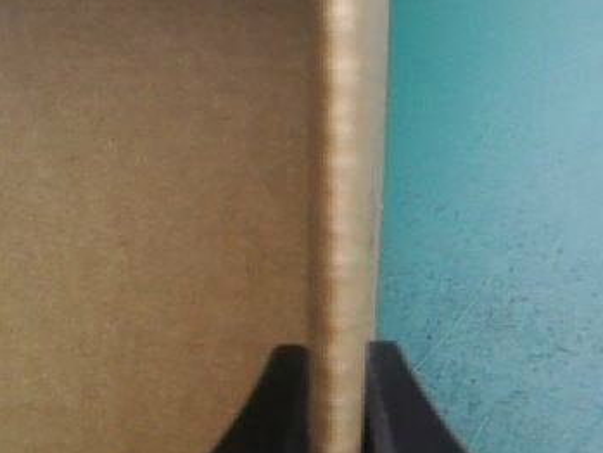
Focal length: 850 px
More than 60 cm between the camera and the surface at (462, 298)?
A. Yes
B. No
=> B.
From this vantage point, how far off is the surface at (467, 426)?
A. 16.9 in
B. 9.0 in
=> A.
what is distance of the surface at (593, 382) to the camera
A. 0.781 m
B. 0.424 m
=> B.
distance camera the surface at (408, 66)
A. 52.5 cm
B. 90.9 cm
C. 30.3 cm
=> A.
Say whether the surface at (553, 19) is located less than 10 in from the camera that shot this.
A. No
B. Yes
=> A.
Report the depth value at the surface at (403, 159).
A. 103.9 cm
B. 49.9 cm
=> B.
